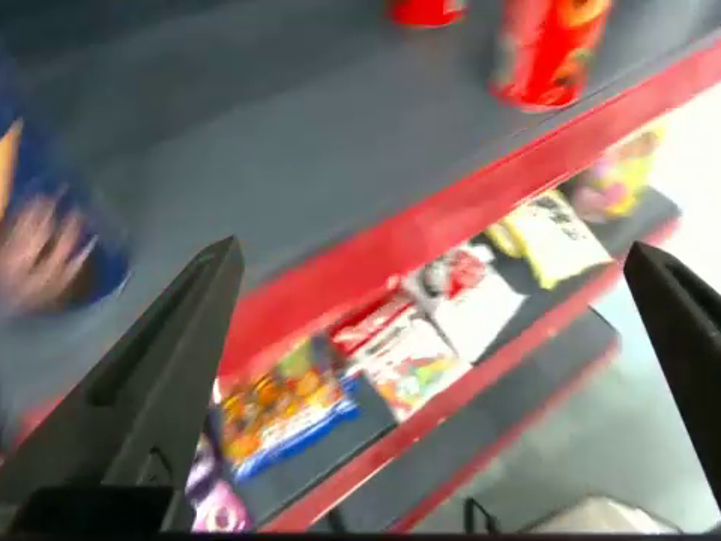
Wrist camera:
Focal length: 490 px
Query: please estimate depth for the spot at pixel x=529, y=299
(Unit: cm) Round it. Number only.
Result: 73
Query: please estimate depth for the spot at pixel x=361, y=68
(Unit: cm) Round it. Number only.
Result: 38
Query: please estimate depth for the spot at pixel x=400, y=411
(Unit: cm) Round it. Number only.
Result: 63
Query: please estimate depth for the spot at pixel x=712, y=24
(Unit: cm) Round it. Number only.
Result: 39
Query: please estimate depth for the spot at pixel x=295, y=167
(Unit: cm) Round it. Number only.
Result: 31
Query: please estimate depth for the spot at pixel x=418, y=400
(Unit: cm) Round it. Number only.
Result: 64
